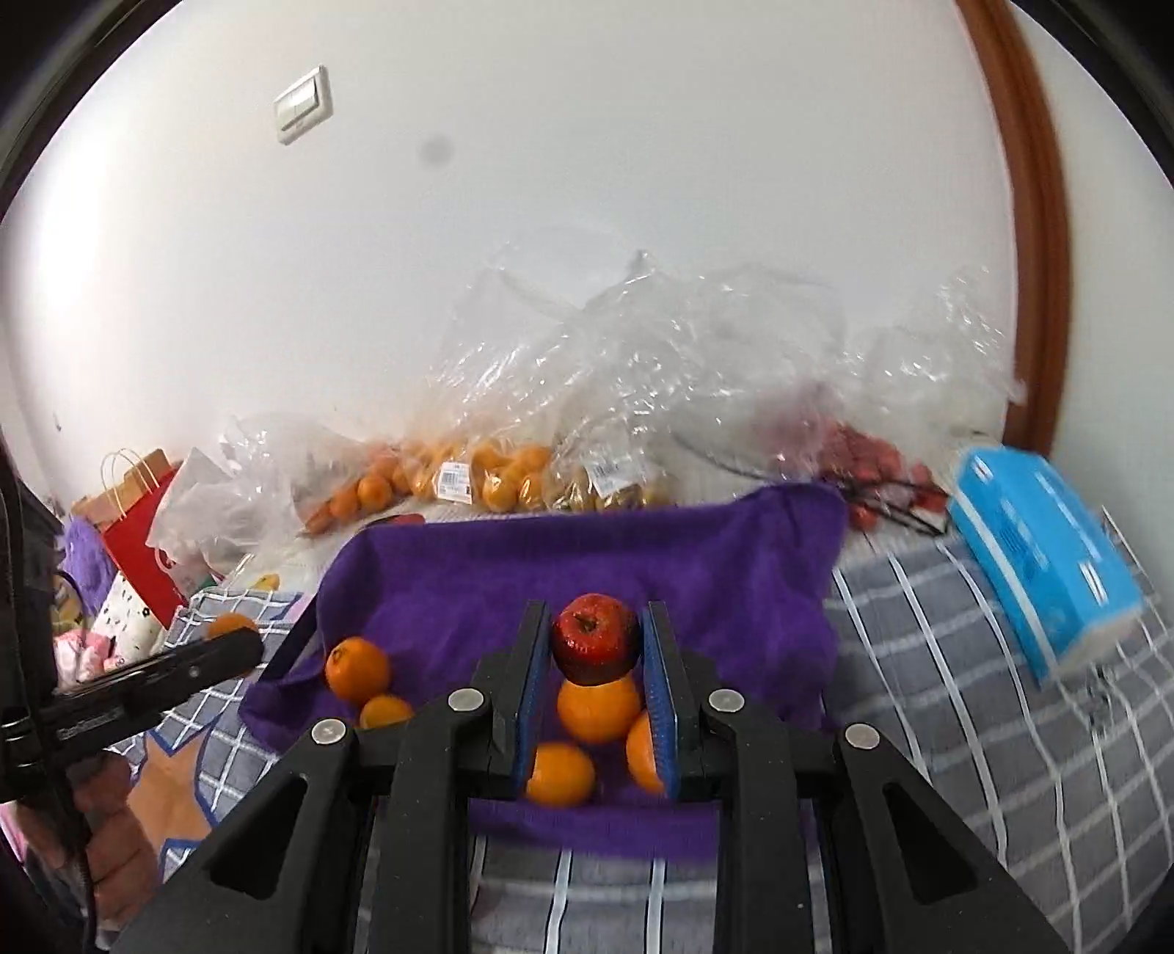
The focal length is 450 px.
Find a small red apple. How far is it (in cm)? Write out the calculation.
Location: (596, 634)
Edges: (589, 593), (599, 684)
Span in pixels = √((599 - 589)² + (684 - 593)²) = 92 px
Real span ≈ 2.4 cm
Depth = focal length · real span / span in pixels = 450 · 2.4 / 92 = 11.7 cm
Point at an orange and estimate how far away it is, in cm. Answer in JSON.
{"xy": [560, 780], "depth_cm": 16.8}
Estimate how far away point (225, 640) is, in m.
0.14
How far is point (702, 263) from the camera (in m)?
0.38
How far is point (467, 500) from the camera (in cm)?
41.1
